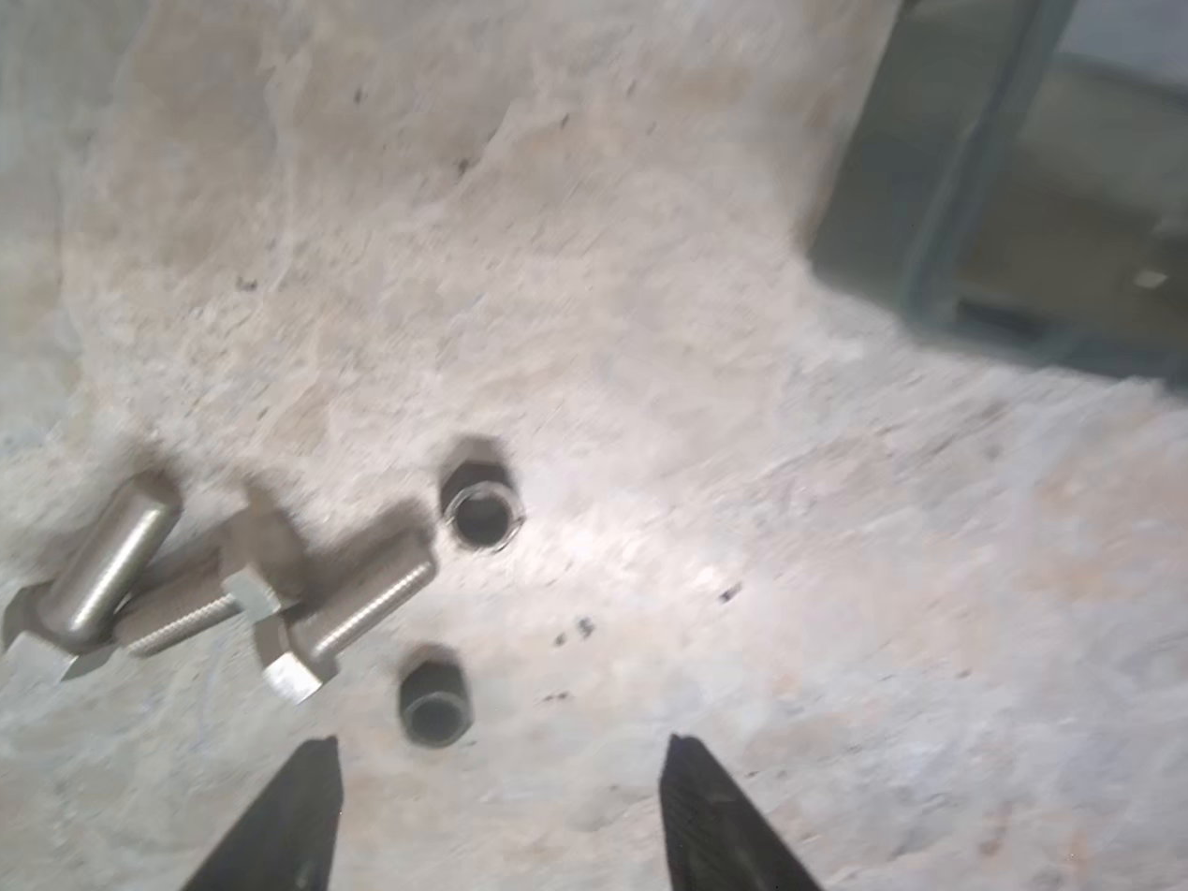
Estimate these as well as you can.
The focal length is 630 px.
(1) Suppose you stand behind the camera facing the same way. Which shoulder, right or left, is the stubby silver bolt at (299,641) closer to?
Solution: left
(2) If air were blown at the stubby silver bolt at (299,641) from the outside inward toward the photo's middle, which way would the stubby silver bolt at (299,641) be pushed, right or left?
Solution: right
